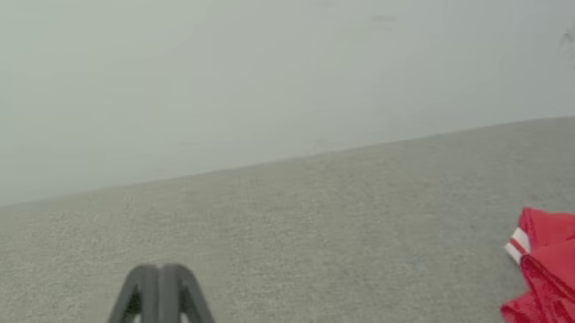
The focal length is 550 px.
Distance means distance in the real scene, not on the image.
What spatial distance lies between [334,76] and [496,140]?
0.693 feet

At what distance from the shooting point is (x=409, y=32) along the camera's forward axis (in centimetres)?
64.6

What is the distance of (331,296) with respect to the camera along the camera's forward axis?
1.069 ft

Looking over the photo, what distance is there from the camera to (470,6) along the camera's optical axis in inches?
25.21

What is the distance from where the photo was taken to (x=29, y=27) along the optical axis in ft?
1.965

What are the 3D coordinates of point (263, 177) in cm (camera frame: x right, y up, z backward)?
(-2.1, -1.3, -48.9)

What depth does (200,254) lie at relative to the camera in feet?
1.239

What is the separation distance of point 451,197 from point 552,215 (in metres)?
0.083

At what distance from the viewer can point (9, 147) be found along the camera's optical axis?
65.0cm

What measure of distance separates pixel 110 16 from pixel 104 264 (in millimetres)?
333

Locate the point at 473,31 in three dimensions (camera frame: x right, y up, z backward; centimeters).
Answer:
(18.7, 13.1, -65.2)

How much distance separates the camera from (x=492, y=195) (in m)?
0.415

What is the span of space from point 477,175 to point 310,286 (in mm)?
175

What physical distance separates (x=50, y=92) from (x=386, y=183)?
412 millimetres

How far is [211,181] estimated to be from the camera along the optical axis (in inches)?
19.44

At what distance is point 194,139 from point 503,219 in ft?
1.262

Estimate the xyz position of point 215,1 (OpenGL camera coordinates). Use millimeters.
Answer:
(-79, 170, -613)

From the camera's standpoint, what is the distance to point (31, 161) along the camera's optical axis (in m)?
0.660
